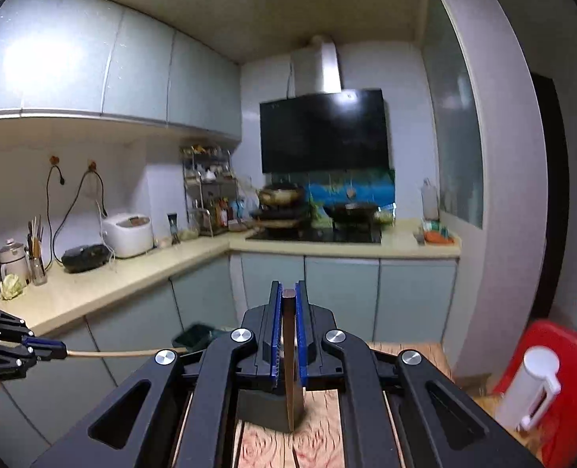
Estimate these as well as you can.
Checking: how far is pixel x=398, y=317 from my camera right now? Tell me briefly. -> The distance between the lens and pixel x=398, y=317 is 1.08 m.
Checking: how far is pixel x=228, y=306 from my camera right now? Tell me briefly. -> The distance between the lens and pixel x=228, y=306 is 1.36 m.
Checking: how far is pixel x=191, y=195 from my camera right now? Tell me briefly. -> The distance between the lens and pixel x=191, y=195 is 1.55 m.
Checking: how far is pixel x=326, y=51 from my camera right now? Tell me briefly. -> The distance between the lens and pixel x=326, y=51 is 1.34 m.
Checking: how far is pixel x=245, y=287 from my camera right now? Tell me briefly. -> The distance between the lens and pixel x=245, y=287 is 1.37 m.
